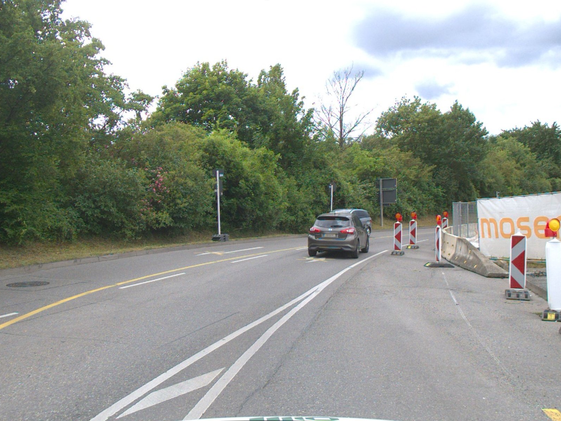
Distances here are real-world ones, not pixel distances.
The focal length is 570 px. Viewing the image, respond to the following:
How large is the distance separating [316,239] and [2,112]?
10675 mm

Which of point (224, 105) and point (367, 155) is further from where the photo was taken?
point (367, 155)

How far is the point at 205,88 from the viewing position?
36.8 meters

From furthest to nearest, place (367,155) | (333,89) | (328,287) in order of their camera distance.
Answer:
(333,89)
(367,155)
(328,287)

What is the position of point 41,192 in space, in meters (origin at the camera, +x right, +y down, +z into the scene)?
(-7.52, -0.53, 17.62)

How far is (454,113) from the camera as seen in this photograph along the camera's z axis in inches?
2173

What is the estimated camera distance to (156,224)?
876 inches

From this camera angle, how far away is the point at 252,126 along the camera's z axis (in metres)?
36.8

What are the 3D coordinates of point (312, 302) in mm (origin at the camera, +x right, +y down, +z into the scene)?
(573, 1560, 10151)

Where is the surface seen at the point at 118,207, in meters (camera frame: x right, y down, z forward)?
(-5.93, -0.09, 20.60)

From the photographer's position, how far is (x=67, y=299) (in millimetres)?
10070

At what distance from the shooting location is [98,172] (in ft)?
64.0

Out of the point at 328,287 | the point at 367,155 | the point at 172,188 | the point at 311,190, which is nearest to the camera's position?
the point at 328,287

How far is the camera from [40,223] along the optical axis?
17.3 metres

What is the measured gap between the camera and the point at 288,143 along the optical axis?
123 feet

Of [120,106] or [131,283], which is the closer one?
[131,283]

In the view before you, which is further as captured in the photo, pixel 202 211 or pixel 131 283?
pixel 202 211

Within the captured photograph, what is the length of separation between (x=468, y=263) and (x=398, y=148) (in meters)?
40.9

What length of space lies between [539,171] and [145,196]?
64.0m

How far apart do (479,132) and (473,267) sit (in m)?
41.4

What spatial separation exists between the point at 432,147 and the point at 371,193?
45.5 ft

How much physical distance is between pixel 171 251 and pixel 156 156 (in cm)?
534

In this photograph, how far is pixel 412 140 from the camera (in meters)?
58.6
